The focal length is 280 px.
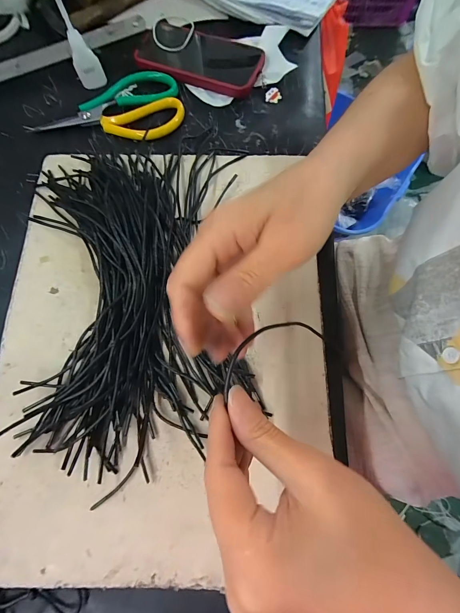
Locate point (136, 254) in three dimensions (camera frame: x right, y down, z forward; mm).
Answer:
(-87, -48, 263)

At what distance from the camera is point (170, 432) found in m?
0.241

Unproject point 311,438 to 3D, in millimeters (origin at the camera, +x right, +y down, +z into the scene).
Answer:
(68, 109, 235)

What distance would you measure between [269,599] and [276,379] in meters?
0.156

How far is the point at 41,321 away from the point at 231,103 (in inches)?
13.78

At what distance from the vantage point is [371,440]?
332 mm

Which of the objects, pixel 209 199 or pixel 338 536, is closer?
pixel 338 536

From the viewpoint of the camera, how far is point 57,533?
222 millimetres

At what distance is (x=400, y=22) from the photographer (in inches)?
64.62

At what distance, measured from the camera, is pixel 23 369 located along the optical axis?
25.5cm

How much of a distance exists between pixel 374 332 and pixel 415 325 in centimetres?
9.5

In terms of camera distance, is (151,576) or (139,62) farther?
(139,62)

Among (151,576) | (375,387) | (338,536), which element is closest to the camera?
(338,536)

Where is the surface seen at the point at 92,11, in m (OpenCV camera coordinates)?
(-0.195, -0.418, 0.402)

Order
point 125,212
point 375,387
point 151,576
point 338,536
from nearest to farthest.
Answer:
point 338,536
point 151,576
point 125,212
point 375,387

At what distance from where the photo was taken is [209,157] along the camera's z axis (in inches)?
12.54

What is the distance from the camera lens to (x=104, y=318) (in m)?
0.249

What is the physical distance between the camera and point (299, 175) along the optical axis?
0.154 metres

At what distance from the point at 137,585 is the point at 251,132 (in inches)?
18.01

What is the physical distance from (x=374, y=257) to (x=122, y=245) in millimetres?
318

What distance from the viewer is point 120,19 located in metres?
0.397

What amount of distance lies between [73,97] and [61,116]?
0.117 feet

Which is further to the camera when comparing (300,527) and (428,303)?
(428,303)
